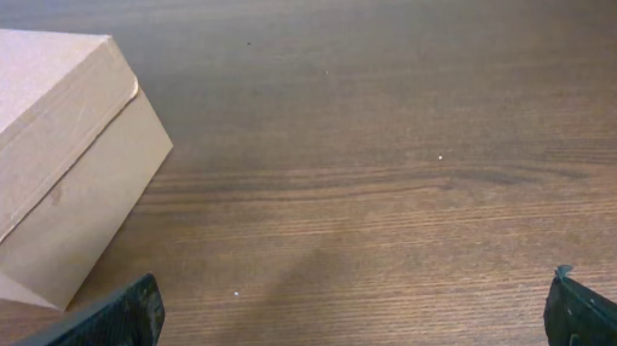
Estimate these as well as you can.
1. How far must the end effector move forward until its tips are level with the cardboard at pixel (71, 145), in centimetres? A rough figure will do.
12 cm
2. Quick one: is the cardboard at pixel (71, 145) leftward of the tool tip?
Yes
